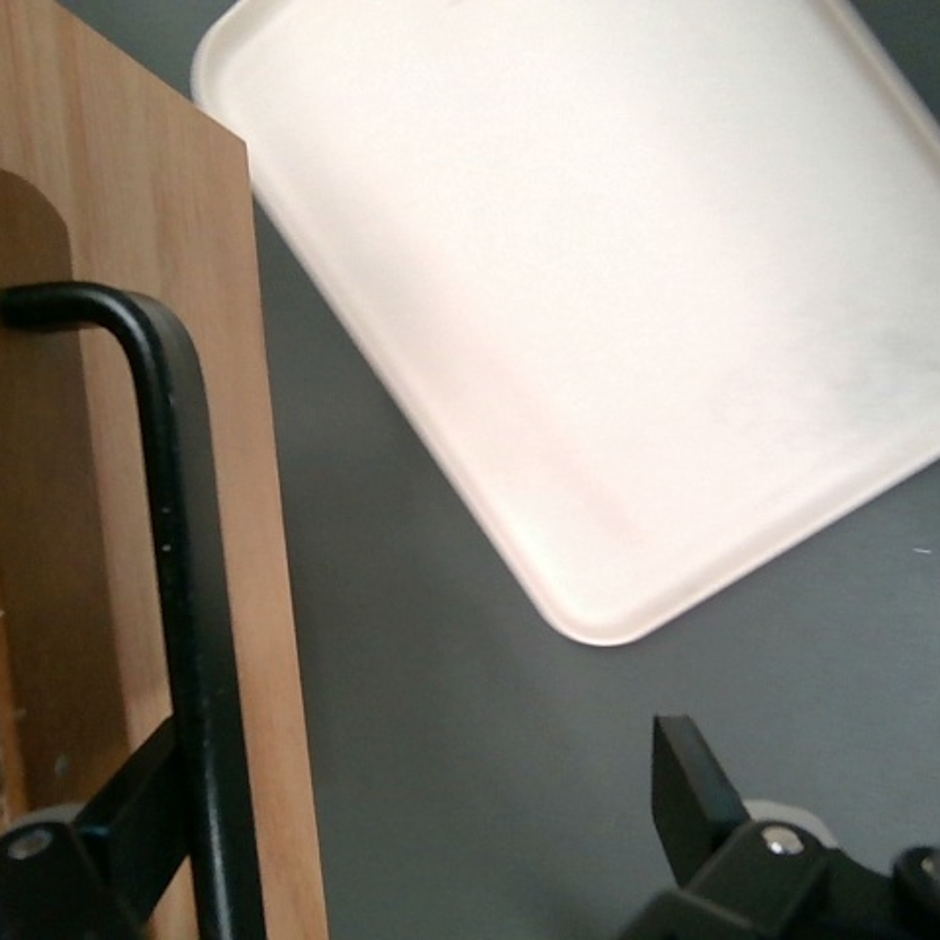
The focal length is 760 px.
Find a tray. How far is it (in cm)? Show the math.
Pixel: (662, 259)
Edge pixels: (378, 373), (874, 43)
Size in pixels = sqrt((874 - 378)**2 + (373 - 43)**2) = 596 px
Real size ~ 27.9 cm
Depth = focal length * real size / size in pixels = 760 * 27.9 / 596 = 35.6 cm
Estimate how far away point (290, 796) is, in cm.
20.1
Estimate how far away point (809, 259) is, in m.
0.353
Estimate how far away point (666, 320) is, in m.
0.368
